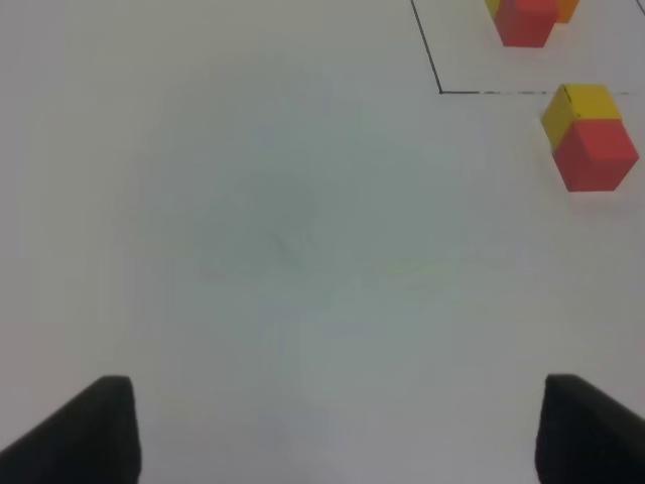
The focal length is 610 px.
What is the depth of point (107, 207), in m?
0.421
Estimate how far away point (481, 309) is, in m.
0.406
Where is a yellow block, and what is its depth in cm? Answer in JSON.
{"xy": [576, 101], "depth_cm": 47.4}
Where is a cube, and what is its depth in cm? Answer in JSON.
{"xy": [597, 153], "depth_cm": 44.7}
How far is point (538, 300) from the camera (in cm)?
41.4
